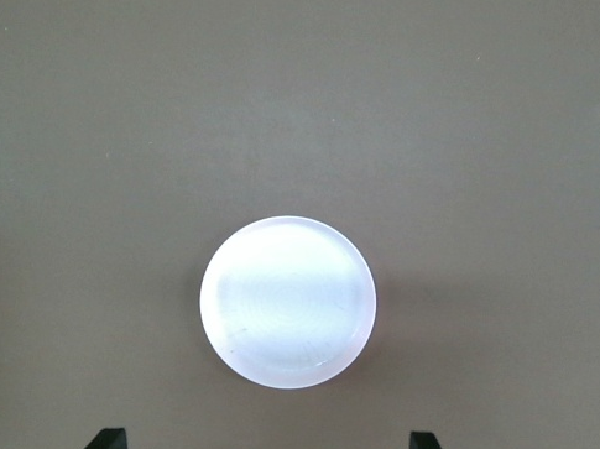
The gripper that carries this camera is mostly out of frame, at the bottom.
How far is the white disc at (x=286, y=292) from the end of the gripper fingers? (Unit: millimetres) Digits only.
354
